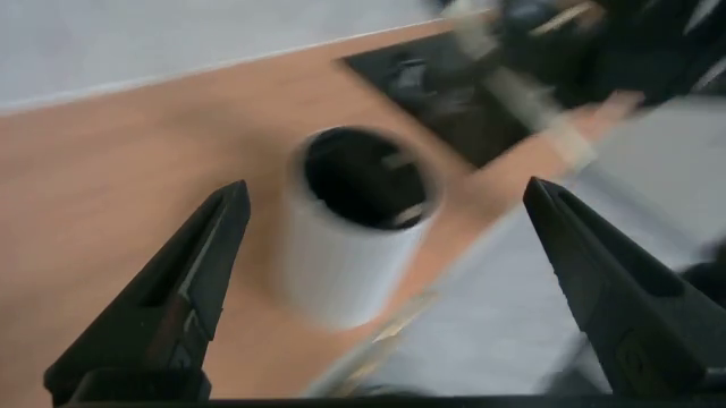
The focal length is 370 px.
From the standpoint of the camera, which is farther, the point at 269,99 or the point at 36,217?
the point at 269,99

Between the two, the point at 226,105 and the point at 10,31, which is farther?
the point at 226,105

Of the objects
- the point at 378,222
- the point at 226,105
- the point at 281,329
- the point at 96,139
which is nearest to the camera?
the point at 378,222

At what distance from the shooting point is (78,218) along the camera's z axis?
44.1cm

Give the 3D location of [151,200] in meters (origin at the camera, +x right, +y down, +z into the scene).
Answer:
(-0.283, -0.007, 0.487)

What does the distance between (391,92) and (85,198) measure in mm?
515

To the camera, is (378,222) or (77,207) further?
(77,207)

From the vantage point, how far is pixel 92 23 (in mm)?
533

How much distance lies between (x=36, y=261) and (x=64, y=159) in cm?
16.4

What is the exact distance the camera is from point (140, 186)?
1.630 ft

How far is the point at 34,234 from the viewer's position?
1.360 ft

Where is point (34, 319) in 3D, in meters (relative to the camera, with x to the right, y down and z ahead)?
(-0.328, 0.114, 0.360)

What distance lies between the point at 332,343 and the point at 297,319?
1.99 inches

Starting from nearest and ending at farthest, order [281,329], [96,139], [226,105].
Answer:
[281,329] < [96,139] < [226,105]

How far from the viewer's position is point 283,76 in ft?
2.508

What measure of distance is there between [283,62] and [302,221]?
596 mm

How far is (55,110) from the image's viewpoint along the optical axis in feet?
1.782

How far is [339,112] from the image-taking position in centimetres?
69.9

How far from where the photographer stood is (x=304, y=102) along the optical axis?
28.16 inches

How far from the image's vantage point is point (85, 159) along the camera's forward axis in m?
0.501

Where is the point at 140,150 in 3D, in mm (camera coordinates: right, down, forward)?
(-329, -81, 538)

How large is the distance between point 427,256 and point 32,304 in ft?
1.552

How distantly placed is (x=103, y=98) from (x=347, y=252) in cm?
53.0
